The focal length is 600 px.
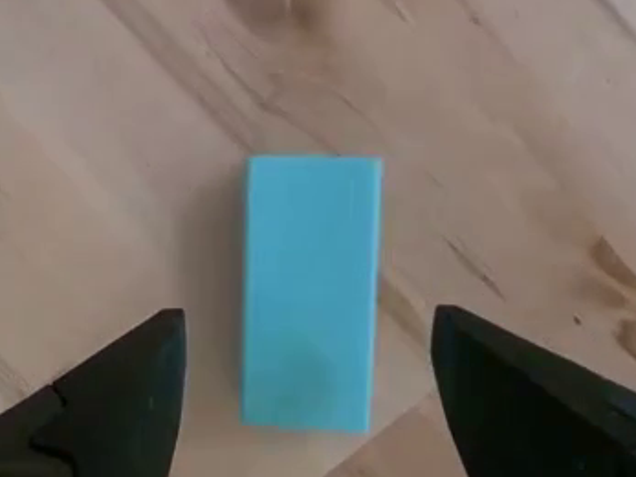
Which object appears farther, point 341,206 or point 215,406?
point 215,406

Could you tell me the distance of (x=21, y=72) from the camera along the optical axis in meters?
0.14

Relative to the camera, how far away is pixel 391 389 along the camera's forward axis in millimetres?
148

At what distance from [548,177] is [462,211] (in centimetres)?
2.1

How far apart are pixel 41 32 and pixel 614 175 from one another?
5.54 inches

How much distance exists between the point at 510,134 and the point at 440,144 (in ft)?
0.05

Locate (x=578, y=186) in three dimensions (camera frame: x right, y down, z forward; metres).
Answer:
(0.060, -0.012, 0.144)

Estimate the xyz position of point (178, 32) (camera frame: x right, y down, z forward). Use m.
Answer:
(-0.033, -0.049, 0.138)

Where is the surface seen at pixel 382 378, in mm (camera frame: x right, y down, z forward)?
(15, 34, 148)

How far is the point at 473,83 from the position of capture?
0.14 metres

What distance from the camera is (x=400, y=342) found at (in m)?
0.15

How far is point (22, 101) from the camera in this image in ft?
0.46

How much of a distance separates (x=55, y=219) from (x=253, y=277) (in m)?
0.06

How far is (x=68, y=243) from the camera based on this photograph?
0.470 feet

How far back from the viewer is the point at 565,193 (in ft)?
0.47

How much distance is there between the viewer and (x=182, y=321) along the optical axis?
0.10 metres

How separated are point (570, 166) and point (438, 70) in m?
0.04

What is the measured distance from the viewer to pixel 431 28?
0.14m

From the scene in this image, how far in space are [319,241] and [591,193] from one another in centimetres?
6.6
